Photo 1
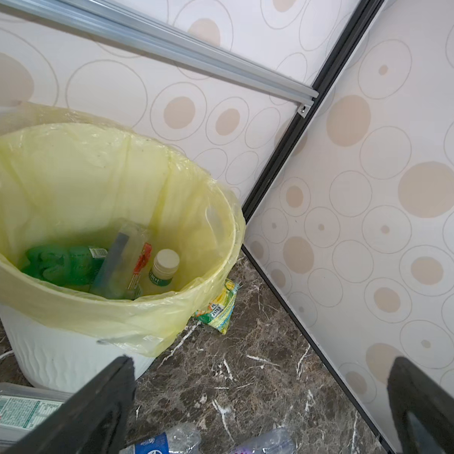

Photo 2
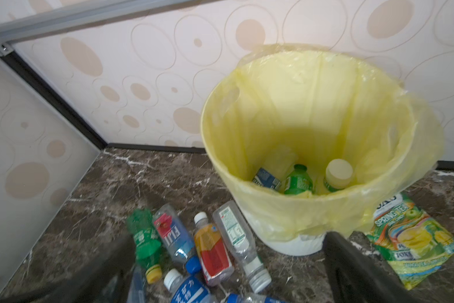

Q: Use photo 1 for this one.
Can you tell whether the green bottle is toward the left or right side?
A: Left
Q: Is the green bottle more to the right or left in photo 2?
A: Right
